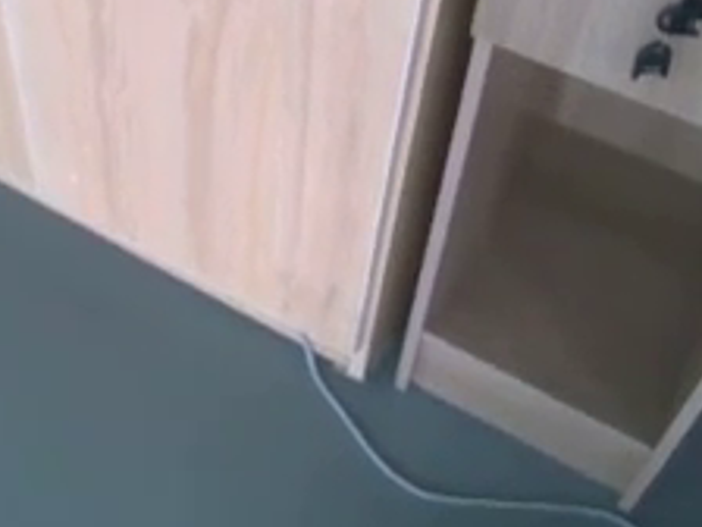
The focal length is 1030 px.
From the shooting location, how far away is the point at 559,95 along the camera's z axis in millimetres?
1058

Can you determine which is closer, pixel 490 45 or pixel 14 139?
pixel 490 45

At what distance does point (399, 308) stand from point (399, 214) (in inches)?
5.97

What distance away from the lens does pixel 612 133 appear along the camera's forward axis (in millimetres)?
1062

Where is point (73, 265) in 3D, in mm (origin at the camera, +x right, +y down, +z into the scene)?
(-285, 2, 1036)

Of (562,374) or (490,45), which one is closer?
(490,45)

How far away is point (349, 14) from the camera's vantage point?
687 millimetres

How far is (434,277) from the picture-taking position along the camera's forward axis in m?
0.873

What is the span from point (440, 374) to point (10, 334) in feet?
1.349

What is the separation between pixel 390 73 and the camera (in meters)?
0.709

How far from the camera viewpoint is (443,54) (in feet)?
2.312

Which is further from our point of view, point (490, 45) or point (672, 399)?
point (672, 399)

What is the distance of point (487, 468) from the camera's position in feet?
3.223

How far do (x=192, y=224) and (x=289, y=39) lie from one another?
25.9 cm

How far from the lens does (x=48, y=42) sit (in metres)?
0.843

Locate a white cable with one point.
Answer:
(474, 503)

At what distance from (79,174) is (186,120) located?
0.575 feet

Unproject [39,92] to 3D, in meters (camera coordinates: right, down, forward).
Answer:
(-0.281, -0.152, 0.895)
